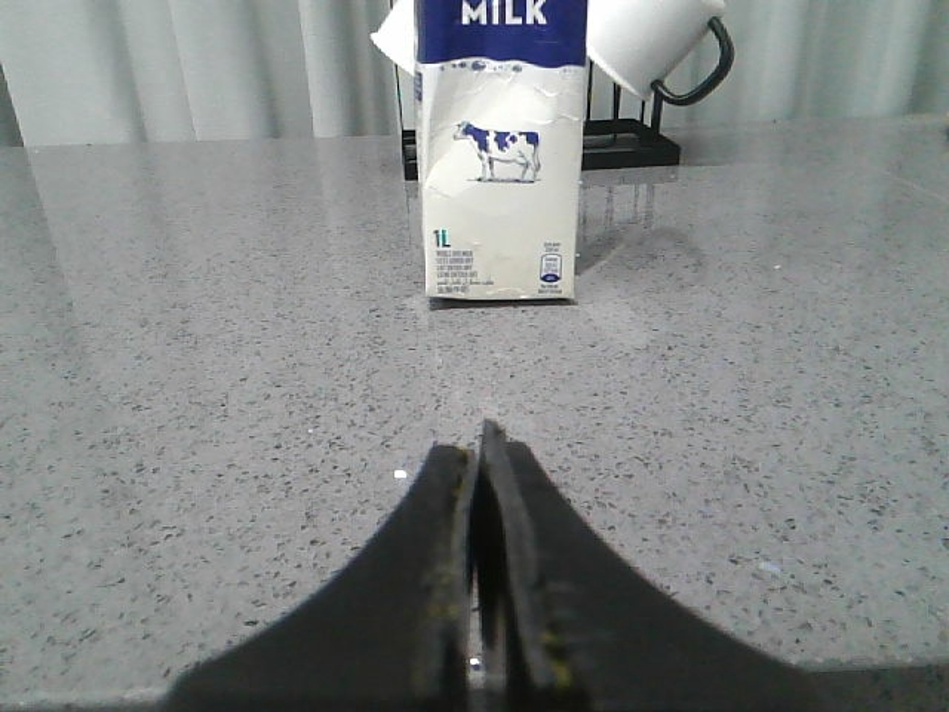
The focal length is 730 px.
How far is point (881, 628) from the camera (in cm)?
18.6
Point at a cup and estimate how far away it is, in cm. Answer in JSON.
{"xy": [638, 37], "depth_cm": 53.6}
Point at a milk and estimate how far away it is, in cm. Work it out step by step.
Position in the image: (501, 63)
Endpoints: (418, 149), (582, 149)
Apparent size = 582 - 418 = 164 px
Actual size ≈ 7.3 cm
Distance from the camera = focal length * actual size / apparent size = 730 * 7.3 / 164 = 32.5 cm
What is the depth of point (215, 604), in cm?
19.8
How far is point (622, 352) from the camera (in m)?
0.319
